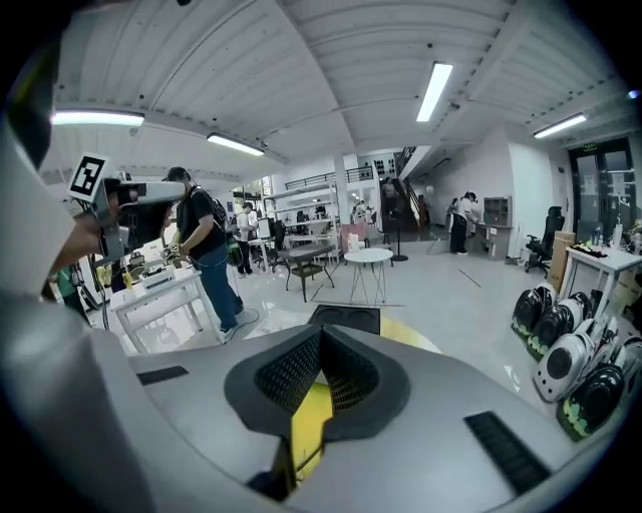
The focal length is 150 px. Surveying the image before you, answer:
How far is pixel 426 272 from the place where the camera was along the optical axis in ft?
7.75

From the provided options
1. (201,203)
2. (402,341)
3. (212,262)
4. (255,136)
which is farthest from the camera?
(255,136)

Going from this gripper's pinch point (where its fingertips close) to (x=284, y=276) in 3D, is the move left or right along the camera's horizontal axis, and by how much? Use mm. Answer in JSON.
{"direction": "left", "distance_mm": 765}

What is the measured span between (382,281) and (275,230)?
8.126 feet

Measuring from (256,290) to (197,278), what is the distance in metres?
1.50

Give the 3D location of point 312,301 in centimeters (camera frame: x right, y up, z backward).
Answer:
(-12.7, -65.8, -203.3)

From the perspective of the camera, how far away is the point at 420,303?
5.276 ft

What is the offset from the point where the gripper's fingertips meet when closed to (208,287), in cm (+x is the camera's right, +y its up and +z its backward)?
(-108.6, -27.4, -114.7)

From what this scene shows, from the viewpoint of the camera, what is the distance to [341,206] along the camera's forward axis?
12.254 ft

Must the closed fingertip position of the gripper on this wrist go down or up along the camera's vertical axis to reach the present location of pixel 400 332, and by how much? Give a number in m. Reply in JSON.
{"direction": "down", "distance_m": 0.190}

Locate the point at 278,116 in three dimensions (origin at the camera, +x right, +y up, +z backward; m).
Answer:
(-0.730, 2.303, -2.006)

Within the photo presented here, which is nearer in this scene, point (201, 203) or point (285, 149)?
point (201, 203)

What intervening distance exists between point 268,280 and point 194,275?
190.1cm

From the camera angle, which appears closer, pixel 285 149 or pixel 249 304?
pixel 249 304

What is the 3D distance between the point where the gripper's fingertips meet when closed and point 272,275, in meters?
3.35

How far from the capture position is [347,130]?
2.43 metres

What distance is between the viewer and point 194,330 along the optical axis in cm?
150.8

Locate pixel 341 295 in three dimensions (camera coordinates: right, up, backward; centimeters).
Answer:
(28.1, -59.4, -210.4)

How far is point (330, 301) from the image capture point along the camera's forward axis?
198.6cm

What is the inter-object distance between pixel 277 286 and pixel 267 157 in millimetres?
3058

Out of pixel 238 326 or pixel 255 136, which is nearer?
pixel 238 326

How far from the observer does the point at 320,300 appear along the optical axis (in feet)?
6.70

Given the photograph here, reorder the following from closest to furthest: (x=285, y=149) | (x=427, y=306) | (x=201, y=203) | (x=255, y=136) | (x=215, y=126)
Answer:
(x=201, y=203) → (x=427, y=306) → (x=215, y=126) → (x=255, y=136) → (x=285, y=149)

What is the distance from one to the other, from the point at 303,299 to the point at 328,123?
10.464 ft

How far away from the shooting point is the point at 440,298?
160.3 centimetres

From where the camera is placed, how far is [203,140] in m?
2.06

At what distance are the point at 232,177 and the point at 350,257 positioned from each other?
5.15 metres
